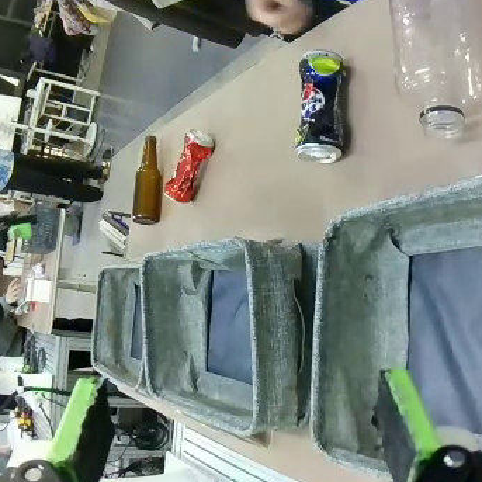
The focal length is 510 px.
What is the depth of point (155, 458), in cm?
234.8
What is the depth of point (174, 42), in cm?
368.5
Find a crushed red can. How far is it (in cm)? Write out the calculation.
Location: (197, 144)
Opposite edges: (175, 200), (202, 134)
Span in the image = √((202 - 175)² + (200 - 134)²) = 71 px
Real span ≈ 12.7 cm
Distance = focal length × real span / span in the image = 510 × 12.7 / 71 = 91.2 cm
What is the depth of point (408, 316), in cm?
45.8
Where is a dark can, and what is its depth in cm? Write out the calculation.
Location: (319, 137)
Opposite edges: (301, 106), (339, 106)
Span in the image = 339 - 301 = 38 px
Real span ≈ 4.5 cm
Distance = focal length × real span / span in the image = 510 × 4.5 / 38 = 60.4 cm
